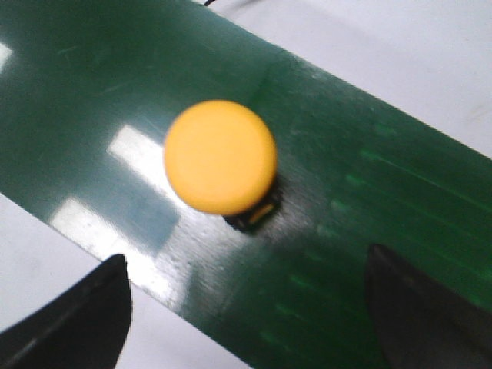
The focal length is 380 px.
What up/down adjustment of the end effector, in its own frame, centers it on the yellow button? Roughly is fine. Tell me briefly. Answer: You need 0.03 m up.
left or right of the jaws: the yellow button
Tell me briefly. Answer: The yellow button? left.
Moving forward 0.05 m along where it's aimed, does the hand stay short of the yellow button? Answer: No.
